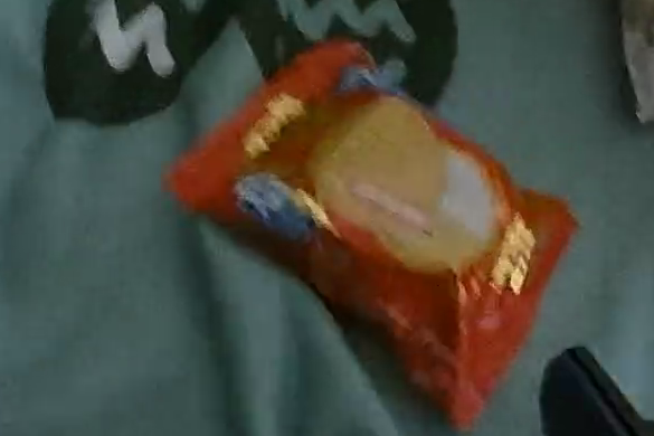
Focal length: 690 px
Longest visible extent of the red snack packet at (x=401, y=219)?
3.4 inches
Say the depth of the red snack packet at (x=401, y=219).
5.8 inches
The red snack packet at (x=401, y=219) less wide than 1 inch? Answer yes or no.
No
